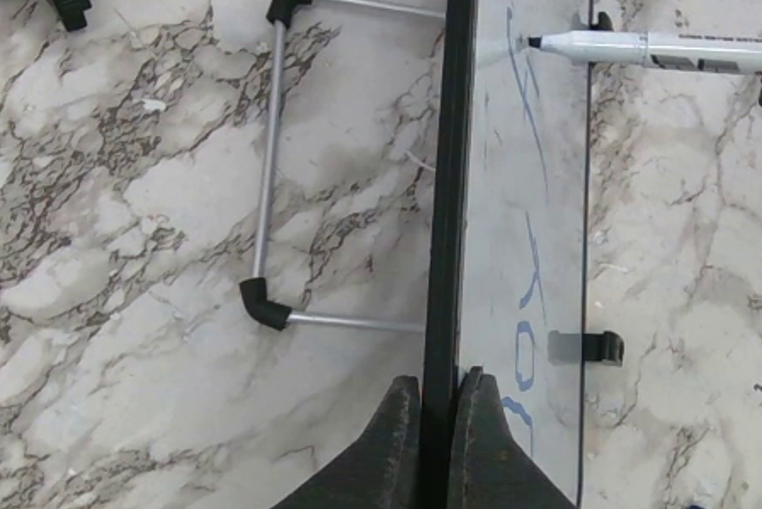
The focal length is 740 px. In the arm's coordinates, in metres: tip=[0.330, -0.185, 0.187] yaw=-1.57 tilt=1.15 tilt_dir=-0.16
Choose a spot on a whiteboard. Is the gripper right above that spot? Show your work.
Whiteboard: at (519, 130)
Spot straight below the gripper: (321, 441)
Gap right in the picture ≈ 0.025 m
Gap up in the picture ≈ 0.069 m
Picture right, in the arm's axes = (cos(yaw), sin(yaw)) = (cos(-1.57), sin(-1.57)) = (0.001, -1.000)
Picture up, in the arm's axes = (-sin(yaw), cos(yaw)) = (1.000, 0.001)
Move = gap right * picture right + gap up * picture up = 0.025 * (0.001, -1.000) + 0.069 * (1.000, 0.001) = (0.069, -0.025) m
Target = tip + move = (0.330, -0.185) + (0.069, -0.025) = (0.399, -0.210) m
Distance to move = sqrt(0.069^2 + (-0.025)^2) = 0.073 m
Lined up (within 0.02 m)? 0.073 >= 0.02, so no
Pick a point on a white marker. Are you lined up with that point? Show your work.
White marker: at (705, 53)
Spot straight below the gripper: (321, 441)
Gap right in the picture ≈ 0.079 m
Gap up in the picture ≈ 0.100 m
Picture right, in the arm's axes = (cos(yaw), sin(yaw)) = (cos(-1.57), sin(-1.57)) = (0.001, -1.000)
Picture up, in the arm's axes = (-sin(yaw), cos(yaw)) = (1.000, 0.001)
Move = gap right * picture right + gap up * picture up = 0.079 * (0.001, -1.000) + 0.100 * (1.000, 0.001) = (0.100, -0.079) m
Target = tip + move = (0.330, -0.185) + (0.100, -0.079) = (0.430, -0.264) m
Distance to move = sqrt(0.100^2 + (-0.079)^2) = 0.127 m
Lined up (within 0.02 m)? 0.127 >= 0.02, so no
